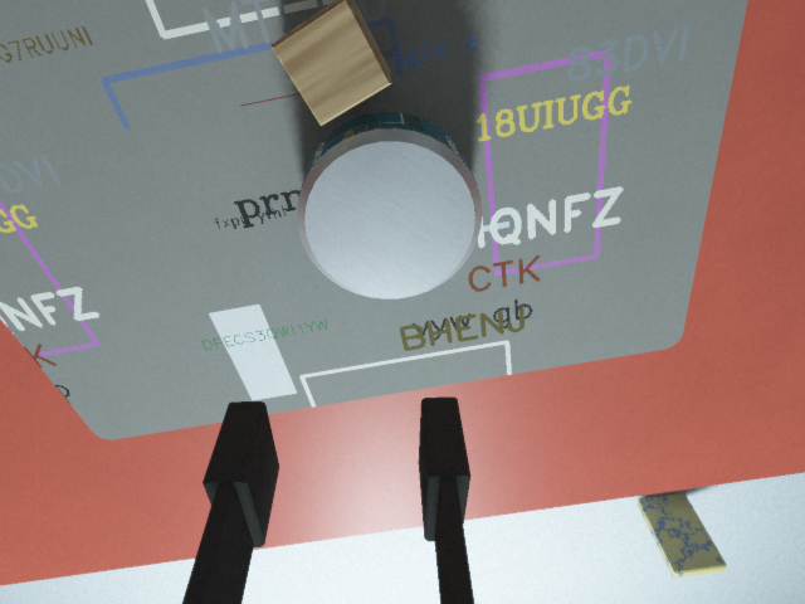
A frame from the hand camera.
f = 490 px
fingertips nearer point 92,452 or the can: The can
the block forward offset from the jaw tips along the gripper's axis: 4.8 inches
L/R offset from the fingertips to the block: Left 0.3 inches
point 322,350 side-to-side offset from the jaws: Left 1.2 inches
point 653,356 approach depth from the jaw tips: 6.1 inches
